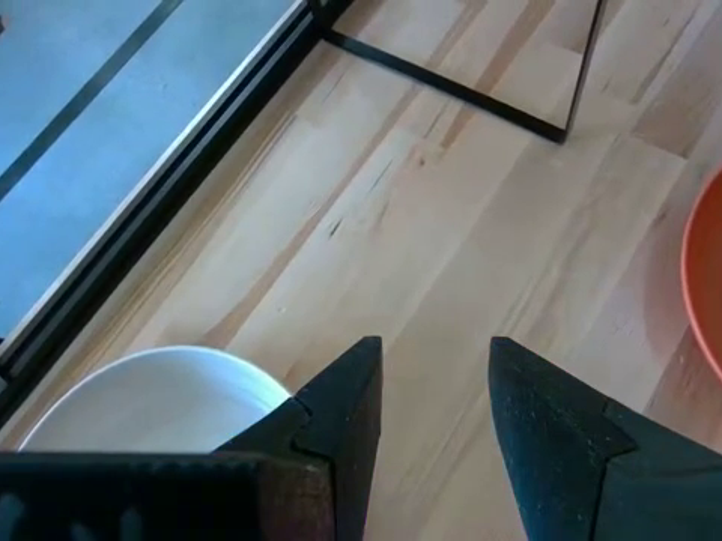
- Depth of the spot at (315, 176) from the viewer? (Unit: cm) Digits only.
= 34.5
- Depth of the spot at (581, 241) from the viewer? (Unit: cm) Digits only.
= 28.9
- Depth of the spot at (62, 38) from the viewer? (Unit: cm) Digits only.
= 181.8
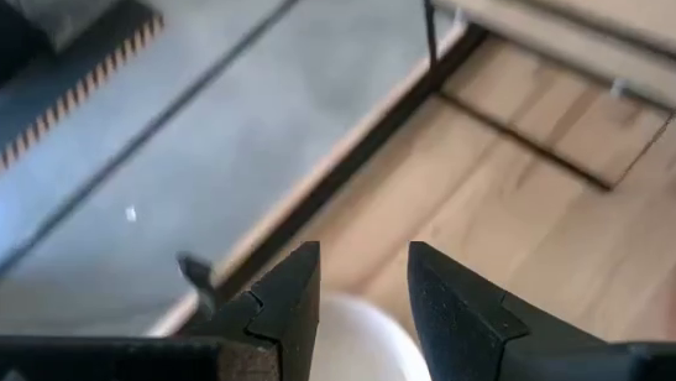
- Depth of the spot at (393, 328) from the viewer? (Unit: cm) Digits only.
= 34.7
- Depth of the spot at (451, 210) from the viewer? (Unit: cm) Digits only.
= 40.8
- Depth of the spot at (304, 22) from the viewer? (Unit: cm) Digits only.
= 186.2
